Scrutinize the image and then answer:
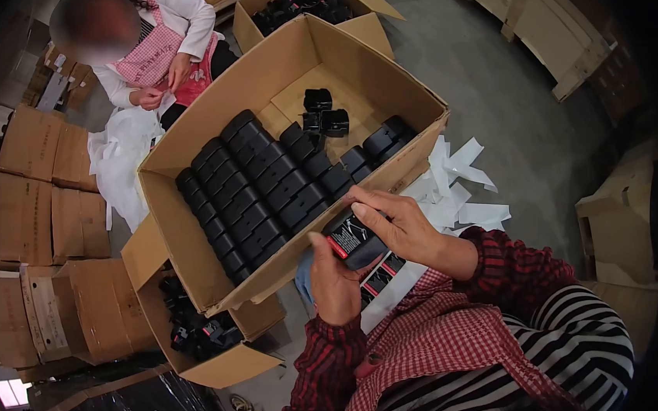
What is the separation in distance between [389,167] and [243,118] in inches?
19.91

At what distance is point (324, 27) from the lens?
0.507 metres

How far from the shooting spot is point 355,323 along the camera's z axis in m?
0.279

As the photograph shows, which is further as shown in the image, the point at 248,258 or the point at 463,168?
the point at 463,168

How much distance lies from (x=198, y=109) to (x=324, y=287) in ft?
1.940

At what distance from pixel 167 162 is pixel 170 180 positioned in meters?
0.082

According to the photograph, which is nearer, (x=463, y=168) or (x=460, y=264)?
(x=460, y=264)

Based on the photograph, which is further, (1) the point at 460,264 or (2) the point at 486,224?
(2) the point at 486,224

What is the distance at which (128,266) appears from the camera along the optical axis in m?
0.788

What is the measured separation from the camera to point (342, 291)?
26.8 centimetres

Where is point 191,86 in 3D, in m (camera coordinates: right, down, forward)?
(-0.464, -0.422, 0.652)

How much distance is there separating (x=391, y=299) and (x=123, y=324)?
122.6 cm

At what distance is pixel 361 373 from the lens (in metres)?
0.269

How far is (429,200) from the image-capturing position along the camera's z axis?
0.833 m

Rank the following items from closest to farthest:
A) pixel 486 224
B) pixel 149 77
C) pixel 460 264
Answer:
1. pixel 460 264
2. pixel 149 77
3. pixel 486 224

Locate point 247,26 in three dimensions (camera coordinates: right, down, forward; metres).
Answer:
(-0.380, -0.909, 0.893)

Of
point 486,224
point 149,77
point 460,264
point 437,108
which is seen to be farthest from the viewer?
point 486,224

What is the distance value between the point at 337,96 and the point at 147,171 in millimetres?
638

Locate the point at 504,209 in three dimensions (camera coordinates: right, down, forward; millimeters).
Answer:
(691, 7, 750)

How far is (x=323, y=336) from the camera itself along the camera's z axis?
0.263 m

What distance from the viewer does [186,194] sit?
679mm

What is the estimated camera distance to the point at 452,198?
819mm

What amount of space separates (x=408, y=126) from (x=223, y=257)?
627mm
